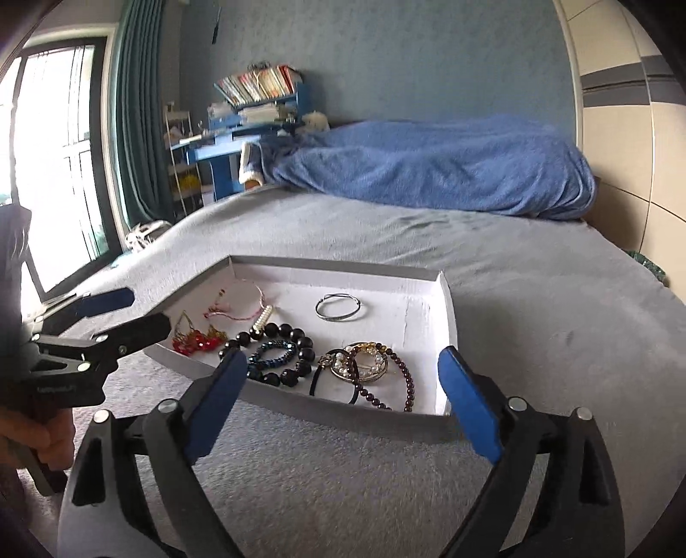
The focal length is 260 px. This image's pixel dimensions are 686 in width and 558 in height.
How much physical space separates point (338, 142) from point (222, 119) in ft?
3.466

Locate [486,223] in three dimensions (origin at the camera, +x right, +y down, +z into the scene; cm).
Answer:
(37.9, -14.9, 59.6)

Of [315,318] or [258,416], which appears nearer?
[258,416]

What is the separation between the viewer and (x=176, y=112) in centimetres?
154.0

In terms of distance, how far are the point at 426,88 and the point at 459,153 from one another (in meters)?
0.886

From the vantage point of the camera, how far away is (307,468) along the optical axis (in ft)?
0.446

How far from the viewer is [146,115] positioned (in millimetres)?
1290

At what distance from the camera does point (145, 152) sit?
1.402 meters

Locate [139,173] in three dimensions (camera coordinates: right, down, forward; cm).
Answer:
(-148.4, -80.0, 141.3)

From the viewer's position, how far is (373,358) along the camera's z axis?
0.214m

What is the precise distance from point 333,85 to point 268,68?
0.485m

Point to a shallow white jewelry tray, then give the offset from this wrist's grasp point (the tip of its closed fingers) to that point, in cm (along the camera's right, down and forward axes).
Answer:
(448, 309), offset (9.8, -1.1, 9.6)

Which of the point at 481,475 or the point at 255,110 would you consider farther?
the point at 255,110

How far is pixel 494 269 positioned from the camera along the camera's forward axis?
1.221 ft

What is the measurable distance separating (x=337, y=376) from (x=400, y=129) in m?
1.107

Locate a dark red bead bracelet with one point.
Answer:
(407, 377)

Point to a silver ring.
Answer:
(339, 307)

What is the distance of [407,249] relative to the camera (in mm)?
450

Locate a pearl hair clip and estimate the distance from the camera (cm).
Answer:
[263,319], 27.5 cm

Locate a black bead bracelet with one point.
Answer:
[300,344]

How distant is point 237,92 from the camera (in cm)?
136.4

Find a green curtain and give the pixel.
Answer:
(129,129)

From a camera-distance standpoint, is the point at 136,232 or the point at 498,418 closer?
the point at 498,418
